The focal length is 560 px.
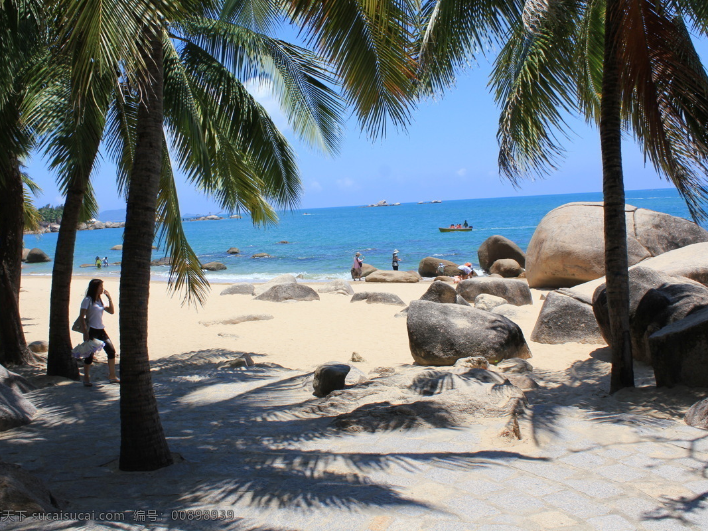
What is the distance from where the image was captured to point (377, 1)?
3.80 metres

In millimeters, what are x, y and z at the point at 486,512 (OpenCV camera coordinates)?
(750, 1396, 3139)

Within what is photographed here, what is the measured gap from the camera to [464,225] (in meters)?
51.5

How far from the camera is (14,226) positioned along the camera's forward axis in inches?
316

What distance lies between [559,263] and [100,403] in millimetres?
11736

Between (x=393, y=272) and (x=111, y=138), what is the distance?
51.4 ft

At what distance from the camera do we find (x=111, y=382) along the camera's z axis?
735cm

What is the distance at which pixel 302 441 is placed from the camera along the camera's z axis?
4575 millimetres

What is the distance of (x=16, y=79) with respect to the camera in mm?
6545

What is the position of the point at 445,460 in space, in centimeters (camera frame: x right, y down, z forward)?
(65, 138, 393)

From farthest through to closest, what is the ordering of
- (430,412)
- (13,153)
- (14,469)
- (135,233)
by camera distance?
1. (13,153)
2. (430,412)
3. (135,233)
4. (14,469)

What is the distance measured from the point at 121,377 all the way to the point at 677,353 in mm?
5075

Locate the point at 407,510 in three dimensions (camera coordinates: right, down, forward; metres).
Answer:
(0.30, 1.38, 3.15)

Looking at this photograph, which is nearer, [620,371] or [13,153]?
[620,371]

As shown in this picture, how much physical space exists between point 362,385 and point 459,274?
16.6 m

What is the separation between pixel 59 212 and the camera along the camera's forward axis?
79.9 m

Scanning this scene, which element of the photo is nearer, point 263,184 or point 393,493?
point 393,493

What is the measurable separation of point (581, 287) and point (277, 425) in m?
7.21

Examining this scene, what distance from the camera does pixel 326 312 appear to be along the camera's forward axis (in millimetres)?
13444

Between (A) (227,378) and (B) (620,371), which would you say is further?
(A) (227,378)

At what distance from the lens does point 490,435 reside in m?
4.53

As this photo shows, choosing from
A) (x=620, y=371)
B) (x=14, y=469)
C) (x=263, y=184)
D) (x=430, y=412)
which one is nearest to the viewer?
(x=14, y=469)

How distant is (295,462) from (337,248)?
43.9m
